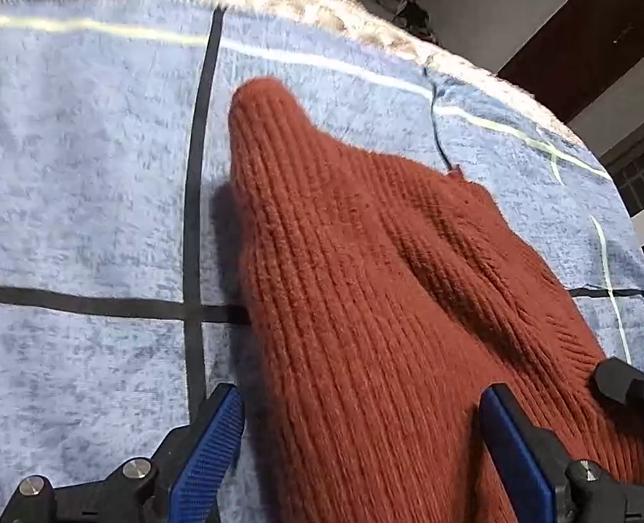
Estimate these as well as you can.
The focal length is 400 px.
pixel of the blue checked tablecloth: (29, 175)
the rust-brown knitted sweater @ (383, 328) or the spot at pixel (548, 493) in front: the spot at pixel (548, 493)
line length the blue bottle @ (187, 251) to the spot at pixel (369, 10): not in this picture
